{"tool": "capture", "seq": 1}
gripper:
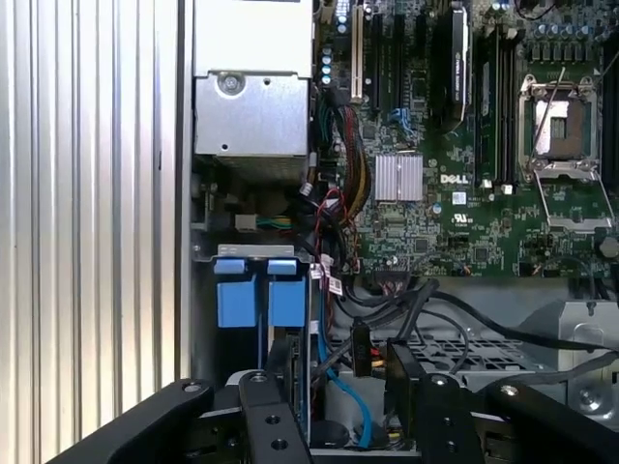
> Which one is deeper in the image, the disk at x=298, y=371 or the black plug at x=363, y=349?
the disk
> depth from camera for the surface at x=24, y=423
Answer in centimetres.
approximately 37.0 centimetres
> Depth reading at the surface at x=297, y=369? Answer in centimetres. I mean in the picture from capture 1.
approximately 22.8 centimetres
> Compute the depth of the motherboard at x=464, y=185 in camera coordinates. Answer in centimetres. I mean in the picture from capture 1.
approximately 36.2 centimetres
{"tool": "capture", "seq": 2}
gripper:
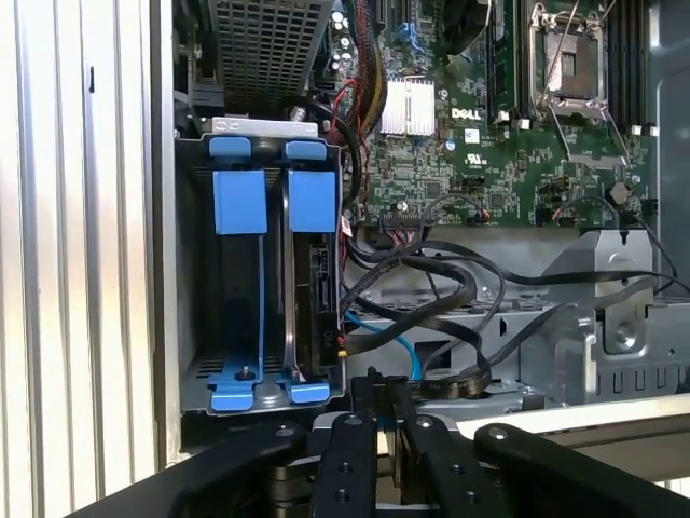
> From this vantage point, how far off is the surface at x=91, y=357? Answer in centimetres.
approximately 30.3 centimetres
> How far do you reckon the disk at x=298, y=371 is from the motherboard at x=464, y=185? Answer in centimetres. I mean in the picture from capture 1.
approximately 24.2 centimetres
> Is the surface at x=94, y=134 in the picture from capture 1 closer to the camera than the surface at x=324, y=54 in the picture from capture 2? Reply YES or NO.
NO
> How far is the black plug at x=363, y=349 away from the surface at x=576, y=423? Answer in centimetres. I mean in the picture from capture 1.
approximately 9.7 centimetres
